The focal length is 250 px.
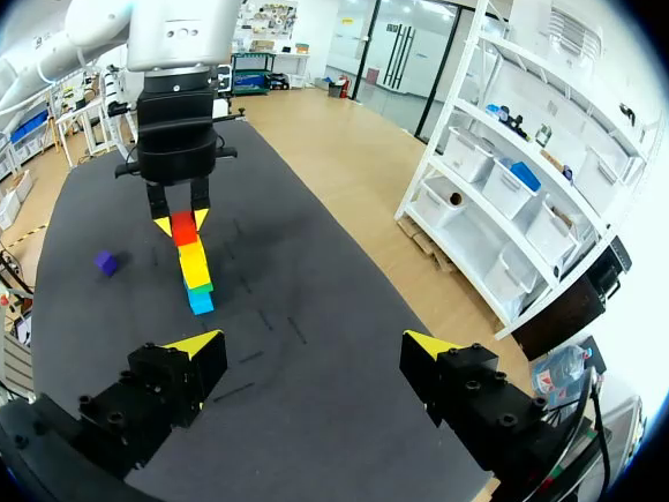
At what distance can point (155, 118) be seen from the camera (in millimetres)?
133

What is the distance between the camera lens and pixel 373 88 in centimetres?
305.0

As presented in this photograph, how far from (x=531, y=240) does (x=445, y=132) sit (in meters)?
2.272

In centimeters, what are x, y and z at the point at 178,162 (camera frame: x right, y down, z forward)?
(-11.5, -6.6, 14.6)

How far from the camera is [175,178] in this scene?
0.152m

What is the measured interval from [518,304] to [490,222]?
63.1 cm

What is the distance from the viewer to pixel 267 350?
29.7 cm

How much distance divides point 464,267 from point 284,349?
1357 millimetres

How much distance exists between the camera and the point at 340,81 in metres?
3.143

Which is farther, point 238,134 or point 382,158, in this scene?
point 382,158

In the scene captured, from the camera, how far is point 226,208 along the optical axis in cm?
44.5

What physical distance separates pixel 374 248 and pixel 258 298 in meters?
1.196

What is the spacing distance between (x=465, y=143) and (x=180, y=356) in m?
1.418

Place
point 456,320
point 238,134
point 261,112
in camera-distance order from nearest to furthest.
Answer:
point 238,134
point 456,320
point 261,112

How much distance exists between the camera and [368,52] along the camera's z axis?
267.9cm

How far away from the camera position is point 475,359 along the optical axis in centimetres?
6.9

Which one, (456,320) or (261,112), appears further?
(261,112)

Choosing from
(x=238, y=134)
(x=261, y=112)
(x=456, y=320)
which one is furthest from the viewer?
(x=261, y=112)

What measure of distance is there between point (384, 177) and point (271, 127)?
4.157ft

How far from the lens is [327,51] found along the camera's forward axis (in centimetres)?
292.0

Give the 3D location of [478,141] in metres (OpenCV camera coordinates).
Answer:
(0.827, -0.619, 1.115)

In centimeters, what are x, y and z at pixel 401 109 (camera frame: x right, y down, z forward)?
(97.5, -199.6, 293.6)

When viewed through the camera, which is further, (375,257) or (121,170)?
(375,257)
